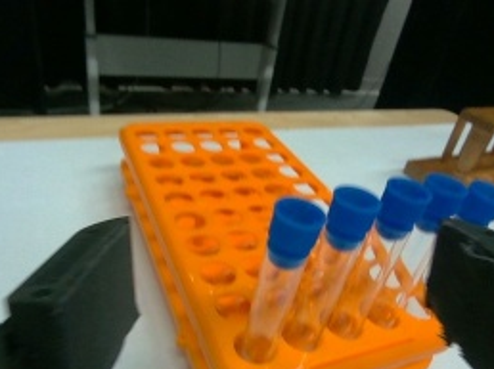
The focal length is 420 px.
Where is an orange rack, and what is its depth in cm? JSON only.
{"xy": [207, 171], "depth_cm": 28.4}
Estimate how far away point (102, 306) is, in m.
0.08
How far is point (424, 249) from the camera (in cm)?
17.3
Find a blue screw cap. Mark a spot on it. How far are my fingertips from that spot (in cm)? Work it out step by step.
Where the fingertips would meet: pixel (278, 257), depth ≈ 11.4 cm
Blue screw cap: pixel (404, 197), depth ≈ 15.1 cm
Ahead = object depth - fingertip depth = 15.1 - 11.4 = 3.7 cm
Right of the fingertips ≈ 4.9 cm
Down from the fingertips ≈ -1.9 cm
Total distance = sqrt(ahead^2 + right^2 + down^2) = sqrt(3.7^2 + 4.9^2 + (-1.9)^2) = 6.4 cm
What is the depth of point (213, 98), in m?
2.26
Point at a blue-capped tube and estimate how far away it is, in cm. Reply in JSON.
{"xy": [355, 205], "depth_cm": 14.3}
